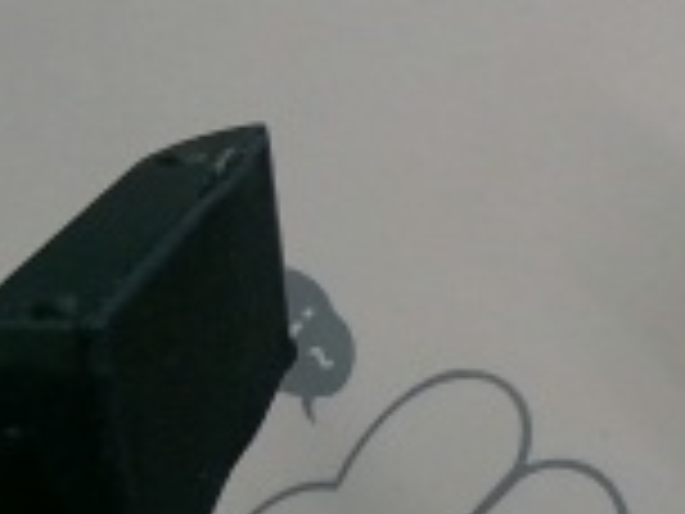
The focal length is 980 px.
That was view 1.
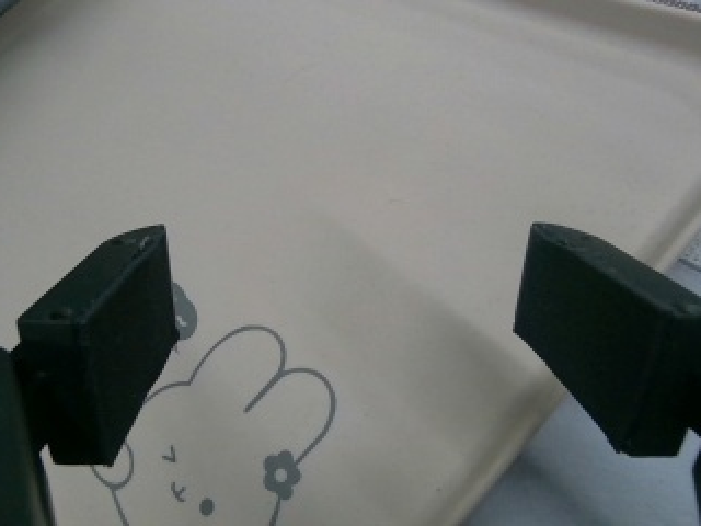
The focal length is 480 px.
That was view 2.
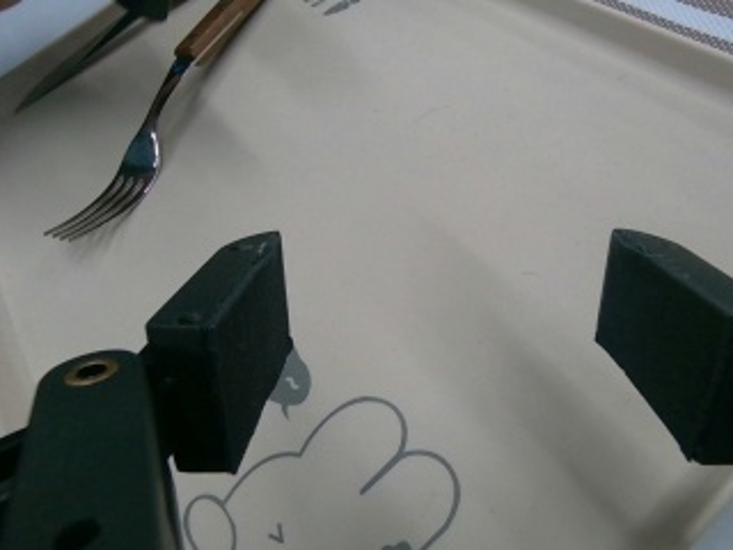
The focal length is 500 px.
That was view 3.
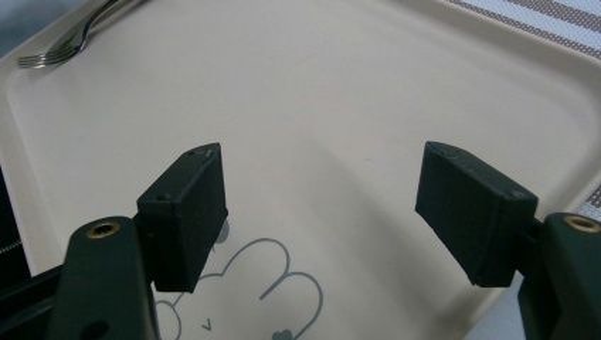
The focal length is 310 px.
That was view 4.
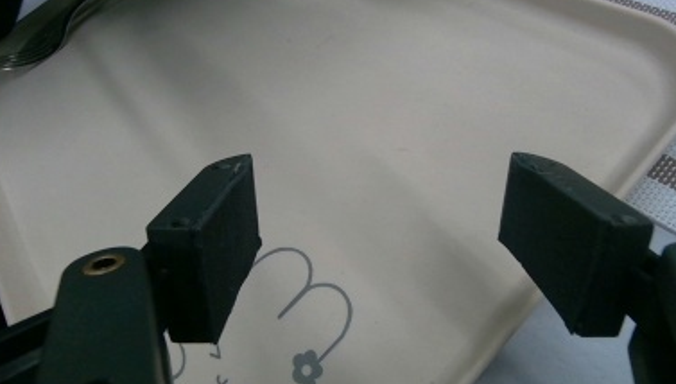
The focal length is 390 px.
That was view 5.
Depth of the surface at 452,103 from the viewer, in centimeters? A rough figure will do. 17
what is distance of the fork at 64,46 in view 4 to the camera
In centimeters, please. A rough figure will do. 27
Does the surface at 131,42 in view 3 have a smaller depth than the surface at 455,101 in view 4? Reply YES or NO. NO
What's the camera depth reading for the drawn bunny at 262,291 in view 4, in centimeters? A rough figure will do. 14
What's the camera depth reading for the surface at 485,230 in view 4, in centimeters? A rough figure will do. 7
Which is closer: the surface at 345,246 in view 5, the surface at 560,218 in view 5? surface at 560,218 in view 5
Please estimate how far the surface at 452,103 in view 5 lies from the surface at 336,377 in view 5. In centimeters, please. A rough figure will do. 12
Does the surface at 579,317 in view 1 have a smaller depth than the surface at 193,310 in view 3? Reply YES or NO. NO
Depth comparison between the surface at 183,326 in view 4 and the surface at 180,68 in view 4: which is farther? surface at 180,68 in view 4
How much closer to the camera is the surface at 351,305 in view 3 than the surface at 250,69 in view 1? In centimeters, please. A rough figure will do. 5
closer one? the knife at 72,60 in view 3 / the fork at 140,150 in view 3 fork
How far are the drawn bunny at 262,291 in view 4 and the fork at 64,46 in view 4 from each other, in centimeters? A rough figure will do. 29
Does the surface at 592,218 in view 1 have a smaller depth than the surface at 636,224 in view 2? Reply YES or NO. NO
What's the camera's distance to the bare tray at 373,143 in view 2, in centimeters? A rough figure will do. 18
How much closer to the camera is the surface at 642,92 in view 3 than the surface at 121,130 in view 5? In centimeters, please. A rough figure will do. 5
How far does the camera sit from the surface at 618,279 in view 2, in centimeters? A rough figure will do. 8
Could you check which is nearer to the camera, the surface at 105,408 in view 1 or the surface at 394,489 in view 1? surface at 105,408 in view 1
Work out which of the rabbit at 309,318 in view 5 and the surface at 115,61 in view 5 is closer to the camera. rabbit at 309,318 in view 5
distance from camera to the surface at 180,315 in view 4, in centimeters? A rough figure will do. 14
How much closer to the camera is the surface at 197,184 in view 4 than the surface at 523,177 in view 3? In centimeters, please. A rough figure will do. 9
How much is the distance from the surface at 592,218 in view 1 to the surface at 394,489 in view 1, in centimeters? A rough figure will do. 5
